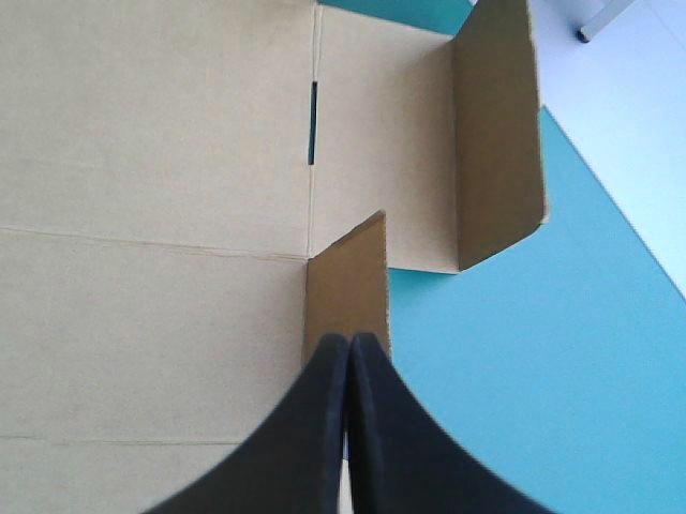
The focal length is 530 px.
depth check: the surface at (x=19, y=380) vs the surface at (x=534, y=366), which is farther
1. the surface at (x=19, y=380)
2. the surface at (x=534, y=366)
2. the surface at (x=534, y=366)

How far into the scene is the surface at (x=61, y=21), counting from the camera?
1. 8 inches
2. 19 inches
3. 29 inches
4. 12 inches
4. 12 inches

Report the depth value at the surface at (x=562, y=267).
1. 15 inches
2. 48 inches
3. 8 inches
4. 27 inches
1. 15 inches

